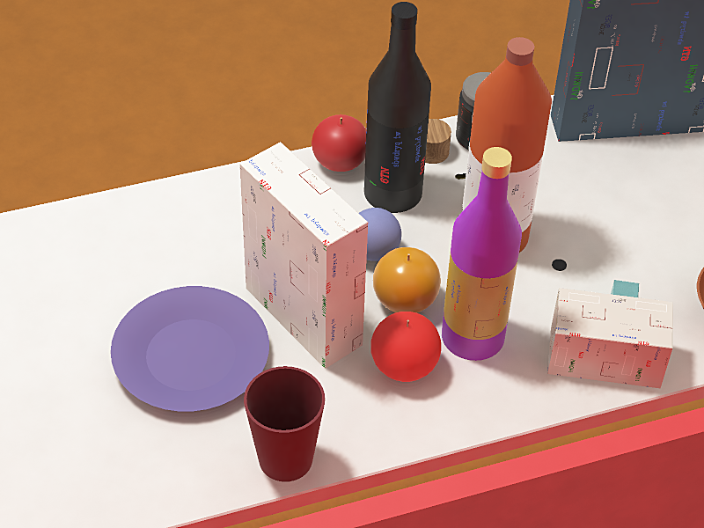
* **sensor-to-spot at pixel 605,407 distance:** 1.70 m
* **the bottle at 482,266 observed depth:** 1.61 m
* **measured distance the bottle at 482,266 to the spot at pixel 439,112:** 1.64 m
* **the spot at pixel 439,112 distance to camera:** 3.22 m
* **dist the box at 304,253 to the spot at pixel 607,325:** 0.36 m
